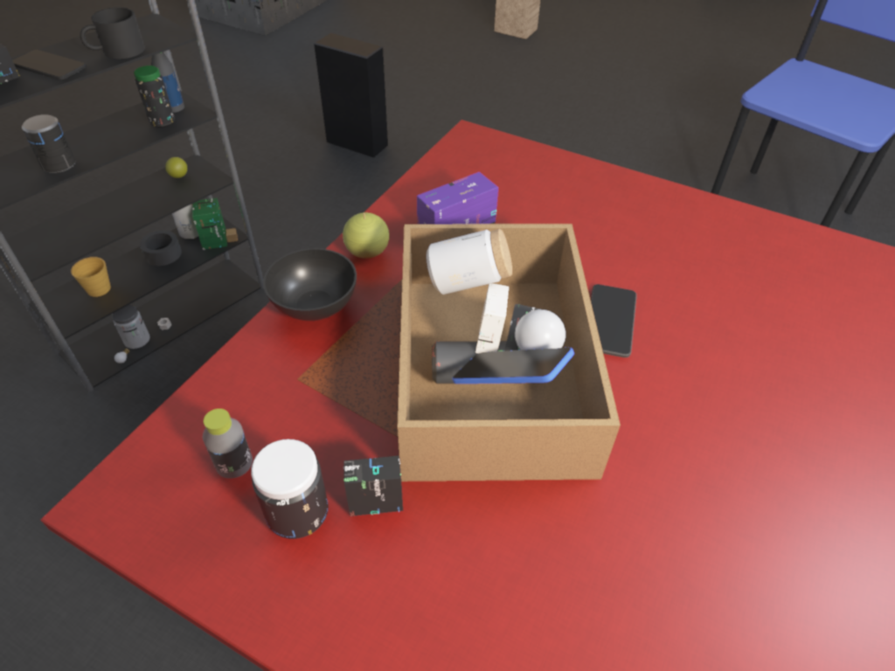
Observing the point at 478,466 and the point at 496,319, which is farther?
the point at 496,319

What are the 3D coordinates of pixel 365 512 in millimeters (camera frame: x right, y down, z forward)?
(-101, 219, 830)

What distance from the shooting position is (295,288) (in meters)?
1.10

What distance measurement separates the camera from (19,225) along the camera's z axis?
2387 mm

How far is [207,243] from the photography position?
1984mm

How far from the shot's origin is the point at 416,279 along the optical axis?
1.11 metres

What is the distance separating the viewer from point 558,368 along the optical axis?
31.67 inches

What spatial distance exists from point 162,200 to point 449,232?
112.4 centimetres

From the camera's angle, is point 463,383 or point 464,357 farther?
point 464,357

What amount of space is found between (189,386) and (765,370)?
2.789ft

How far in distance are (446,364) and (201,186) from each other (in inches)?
49.15

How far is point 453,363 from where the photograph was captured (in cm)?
93.2

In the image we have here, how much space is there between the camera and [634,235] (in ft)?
4.01

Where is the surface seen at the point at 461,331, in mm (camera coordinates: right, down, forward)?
(22, -6, 1046)

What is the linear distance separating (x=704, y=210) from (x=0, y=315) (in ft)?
6.73

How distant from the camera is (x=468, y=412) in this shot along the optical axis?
940 millimetres

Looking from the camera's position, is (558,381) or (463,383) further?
(558,381)

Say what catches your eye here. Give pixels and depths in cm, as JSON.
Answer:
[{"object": "box", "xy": [492, 318], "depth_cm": 90.1}, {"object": "bowl", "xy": [310, 283], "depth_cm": 110.8}]
